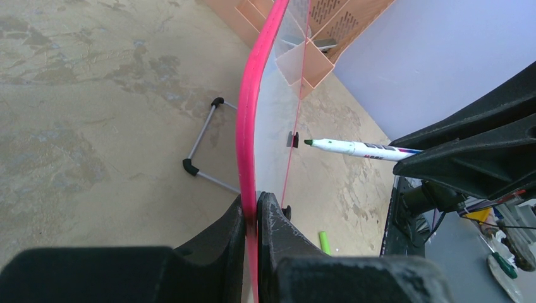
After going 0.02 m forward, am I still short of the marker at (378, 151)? yes
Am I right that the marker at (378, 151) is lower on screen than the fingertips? no
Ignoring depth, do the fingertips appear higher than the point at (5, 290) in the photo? yes
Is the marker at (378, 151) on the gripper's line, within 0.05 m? no
